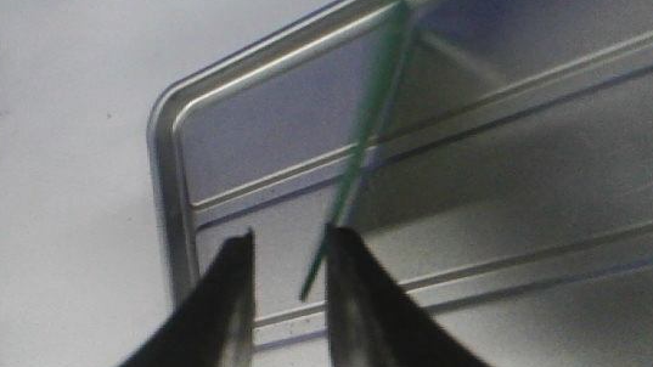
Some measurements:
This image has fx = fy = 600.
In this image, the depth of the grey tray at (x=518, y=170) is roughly 164 mm.
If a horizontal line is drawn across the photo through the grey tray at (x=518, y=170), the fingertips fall below it.
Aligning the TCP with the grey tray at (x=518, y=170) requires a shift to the right.
